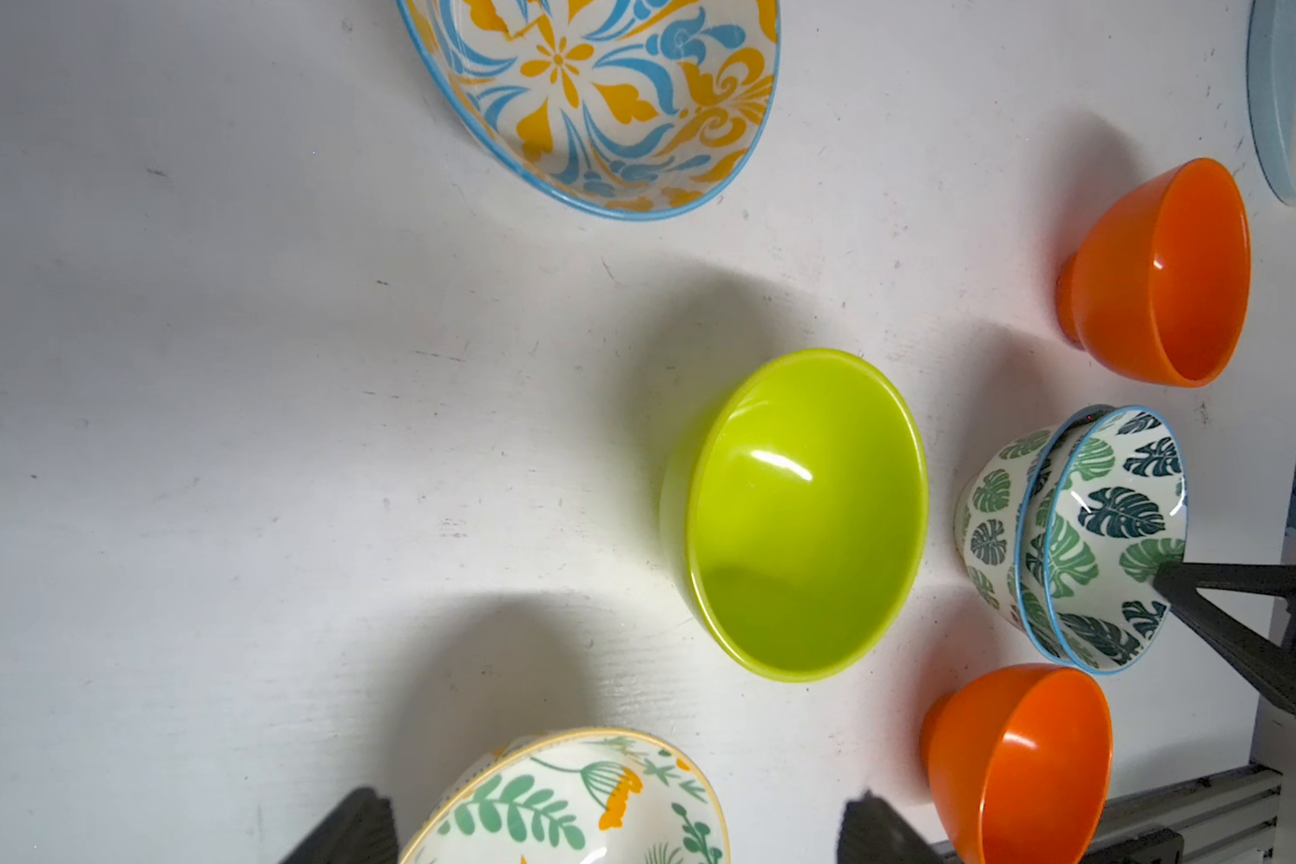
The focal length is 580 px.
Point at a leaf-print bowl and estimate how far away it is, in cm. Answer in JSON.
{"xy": [1110, 515], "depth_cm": 31.1}
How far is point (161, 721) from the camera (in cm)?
17.7
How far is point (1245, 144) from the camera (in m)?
0.436
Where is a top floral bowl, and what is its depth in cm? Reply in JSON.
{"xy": [607, 81], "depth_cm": 21.4}
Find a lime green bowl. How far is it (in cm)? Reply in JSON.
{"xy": [798, 479], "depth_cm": 25.1}
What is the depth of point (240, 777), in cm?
18.8
